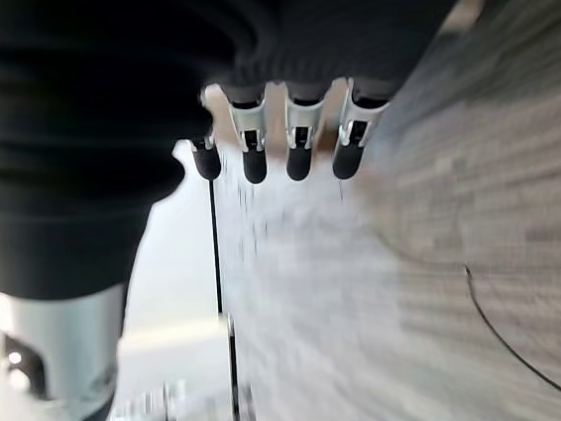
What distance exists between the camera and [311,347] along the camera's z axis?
138.9 cm

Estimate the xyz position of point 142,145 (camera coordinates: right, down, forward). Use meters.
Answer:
(-0.029, -0.014, 0.064)

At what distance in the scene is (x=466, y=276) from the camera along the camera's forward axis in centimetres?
78.2

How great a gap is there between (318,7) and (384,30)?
18 mm

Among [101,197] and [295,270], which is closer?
[101,197]

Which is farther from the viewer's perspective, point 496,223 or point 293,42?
point 496,223

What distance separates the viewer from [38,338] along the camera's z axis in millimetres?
68

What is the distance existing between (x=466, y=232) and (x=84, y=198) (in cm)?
86.2

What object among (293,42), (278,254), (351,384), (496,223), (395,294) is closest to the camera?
(293,42)

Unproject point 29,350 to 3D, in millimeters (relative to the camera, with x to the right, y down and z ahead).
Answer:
(-60, 34, 68)

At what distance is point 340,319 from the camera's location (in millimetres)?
1199

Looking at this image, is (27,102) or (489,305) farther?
(489,305)

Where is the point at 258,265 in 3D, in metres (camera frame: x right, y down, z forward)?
(-0.138, 0.338, 1.889)

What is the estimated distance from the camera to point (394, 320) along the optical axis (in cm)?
97.0

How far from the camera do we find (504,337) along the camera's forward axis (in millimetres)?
710

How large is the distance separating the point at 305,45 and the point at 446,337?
3.057ft

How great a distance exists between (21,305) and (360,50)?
10.1 centimetres

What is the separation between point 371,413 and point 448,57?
109.6 centimetres

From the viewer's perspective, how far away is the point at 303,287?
4.695 ft

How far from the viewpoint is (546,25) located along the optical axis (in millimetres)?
628

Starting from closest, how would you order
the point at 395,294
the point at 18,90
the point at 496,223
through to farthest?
1. the point at 18,90
2. the point at 496,223
3. the point at 395,294

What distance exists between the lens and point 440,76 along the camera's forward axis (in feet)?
2.69
